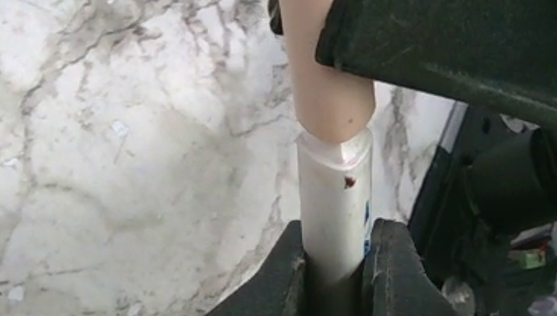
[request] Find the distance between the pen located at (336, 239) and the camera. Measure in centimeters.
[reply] 11.1 cm
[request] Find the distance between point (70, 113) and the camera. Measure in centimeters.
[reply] 29.2 cm
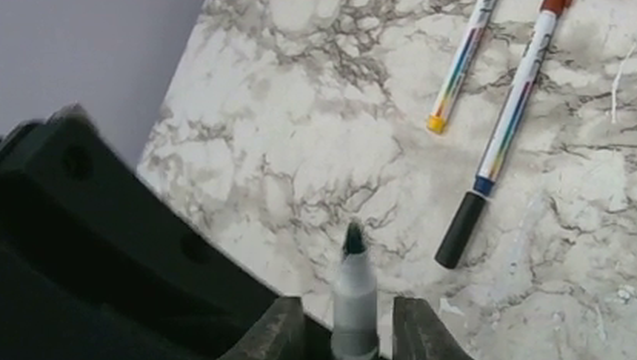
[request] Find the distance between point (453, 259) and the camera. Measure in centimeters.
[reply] 34.5 cm
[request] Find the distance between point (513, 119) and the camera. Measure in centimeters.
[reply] 34.4 cm
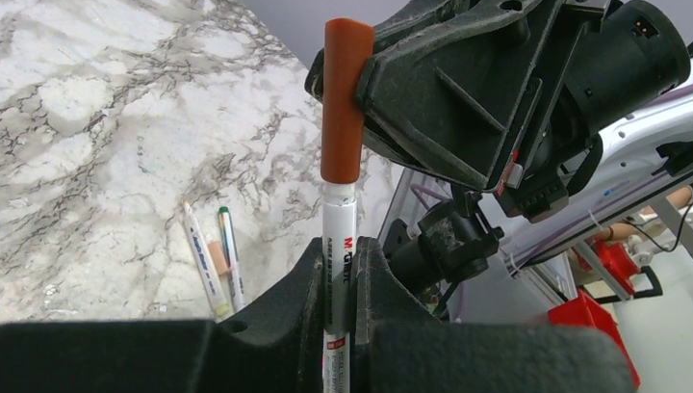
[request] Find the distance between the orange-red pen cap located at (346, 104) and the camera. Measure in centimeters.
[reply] 10.6 cm
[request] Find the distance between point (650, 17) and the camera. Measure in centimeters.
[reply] 21.1 cm
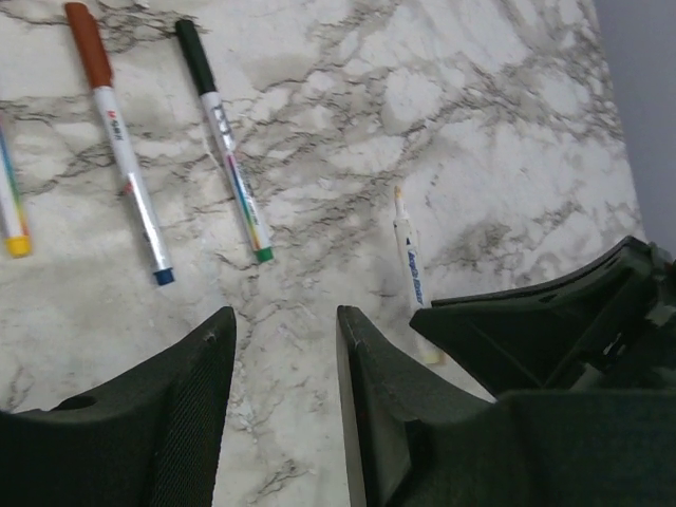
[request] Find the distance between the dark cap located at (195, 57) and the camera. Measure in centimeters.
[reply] 24.9 cm
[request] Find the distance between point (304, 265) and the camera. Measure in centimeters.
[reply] 28.9 cm
